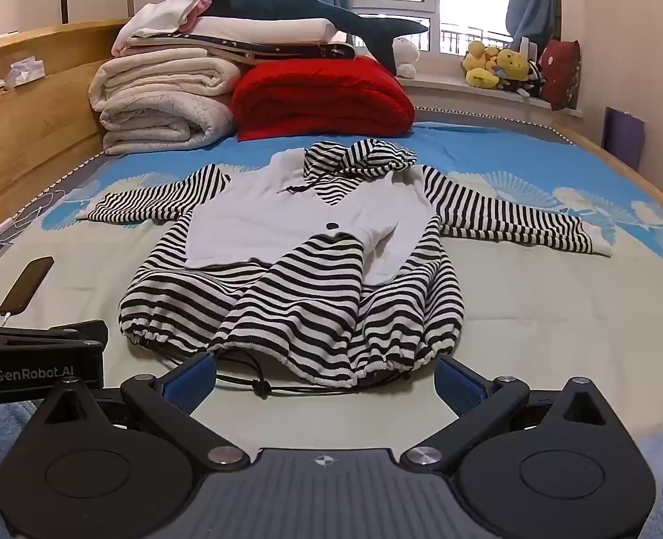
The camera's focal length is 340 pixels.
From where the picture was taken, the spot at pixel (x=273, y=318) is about 34.5 cm away.
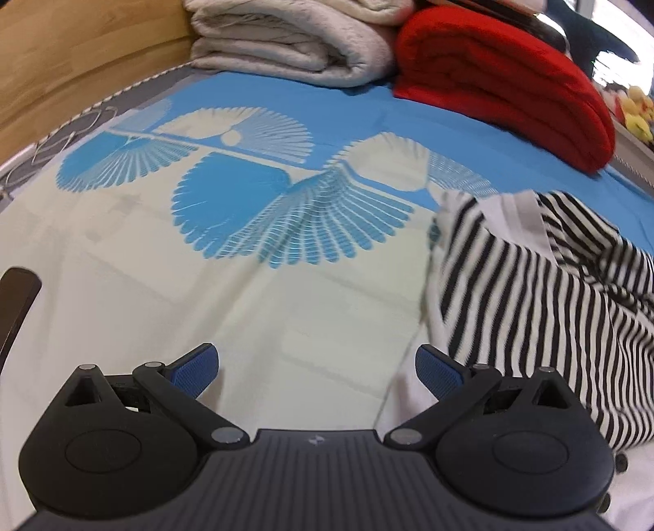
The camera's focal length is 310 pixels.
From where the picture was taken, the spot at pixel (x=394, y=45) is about 54.9 cm away.
